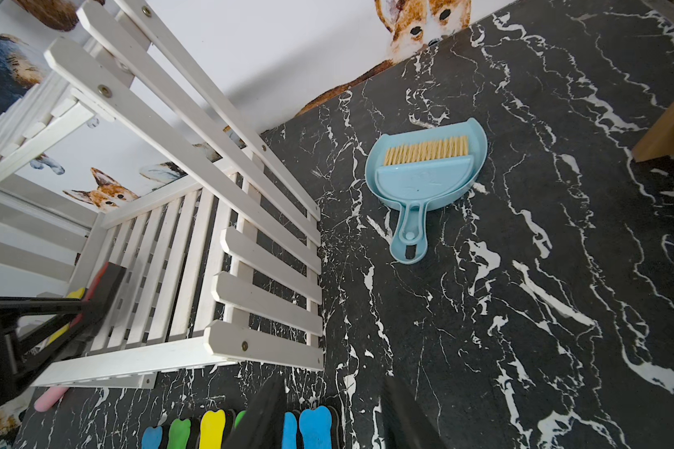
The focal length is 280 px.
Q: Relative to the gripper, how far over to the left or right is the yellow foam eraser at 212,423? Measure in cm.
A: 14.5 cm left
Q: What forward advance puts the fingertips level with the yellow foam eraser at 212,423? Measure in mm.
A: approximately 135 mm
